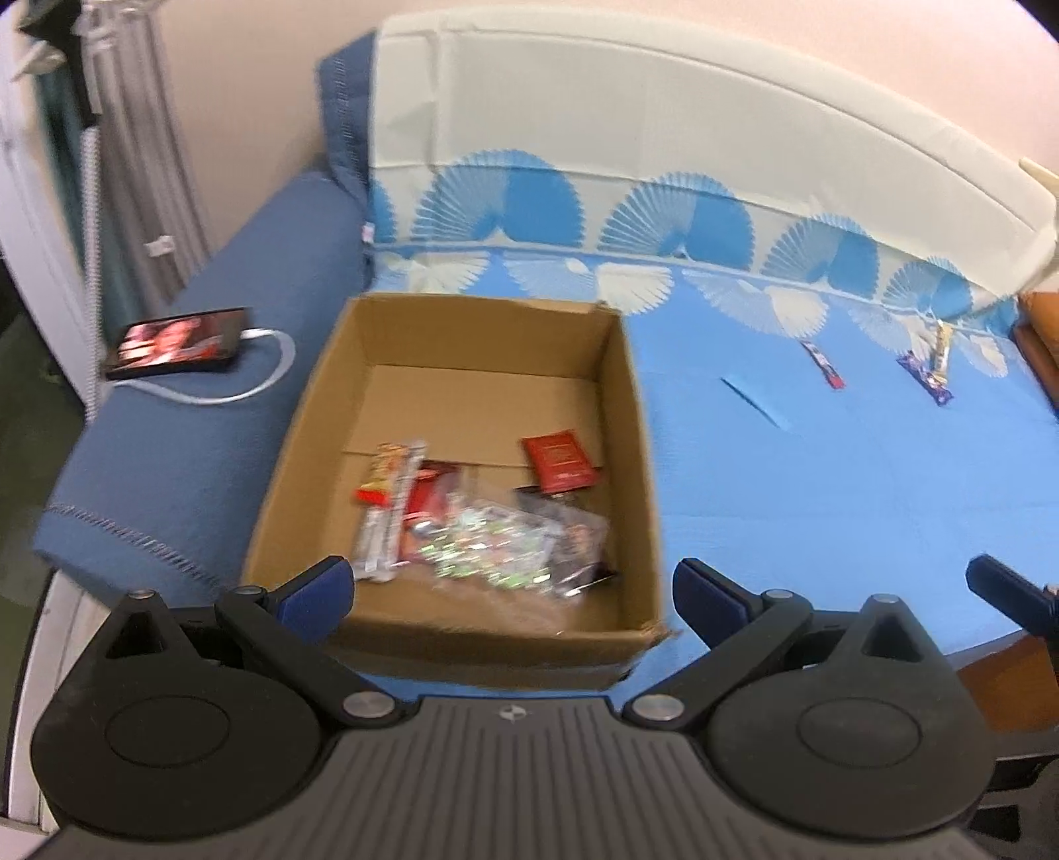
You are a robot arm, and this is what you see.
[request] If this photo were rotated 90 degrees clockwise, would the flat red packet at (560,461) end up above or below the purple bar at (927,380)?
[reply] Above.
[request] Which side edge, left or right, would the purple bar at (927,380) leave the frame through if it took the shortest horizontal path out?
[reply] Right.
[request] If a cursor moved straight across the picture from right to left, would it pass the flat red packet at (560,461) before the red snack bar at (823,364)?
[reply] No.
